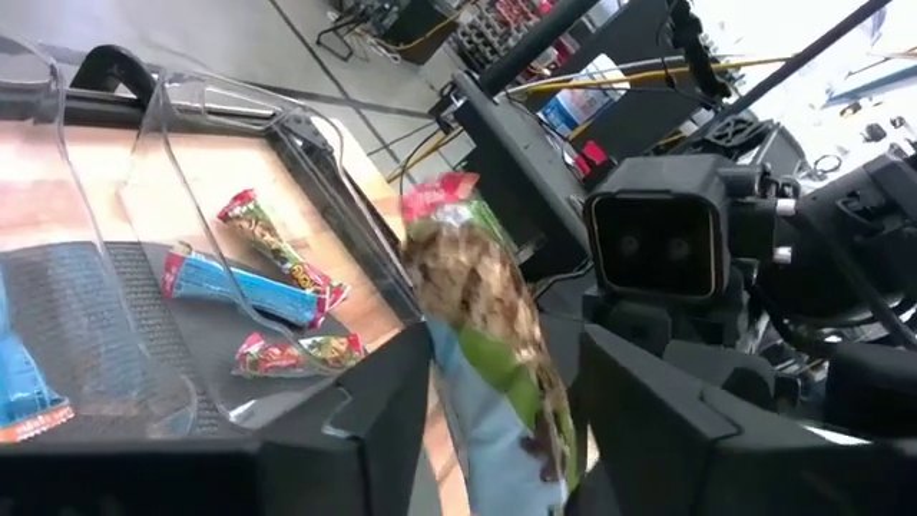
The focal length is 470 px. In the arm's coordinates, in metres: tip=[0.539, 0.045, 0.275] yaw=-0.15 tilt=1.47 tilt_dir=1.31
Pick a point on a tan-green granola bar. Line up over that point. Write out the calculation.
Tan-green granola bar: at (480, 310)
Where the gripper would land: (505, 342)
Error right in the picture ≈ -0.013 m
Error up in the picture ≈ -0.004 m
Picture right, in the arm's axes = (cos(yaw), sin(yaw)) = (cos(-0.15), sin(-0.15)) = (0.989, -0.149)
Picture up, in the arm's axes = (-sin(yaw), cos(yaw)) = (0.149, 0.989)
Move = error right * picture right + error up * picture up = -0.013 * (0.989, -0.149) + (-0.004) * (0.149, 0.989) = (-0.013, -0.002) m
Goal = tip + move = (0.539, 0.045) + (-0.013, -0.002) = (0.526, 0.043) m
Length of the move = sqrt((-0.013)^2 + (-0.002)^2) = 0.013 m
Lined up already (within 0.02 m)? 0.013 < 0.02, so yes
